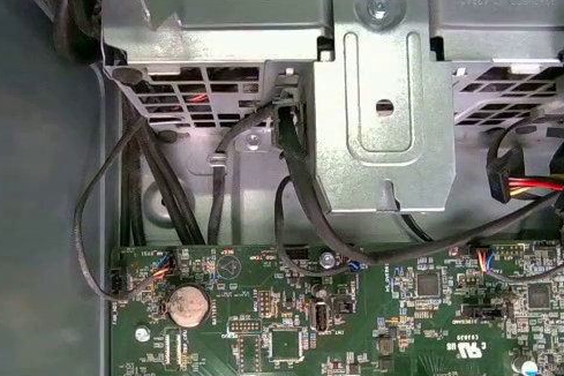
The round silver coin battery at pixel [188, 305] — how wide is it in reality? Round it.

Just about 2 centimetres.

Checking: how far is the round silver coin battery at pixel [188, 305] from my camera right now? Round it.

The round silver coin battery at pixel [188, 305] sits about 23 centimetres away.

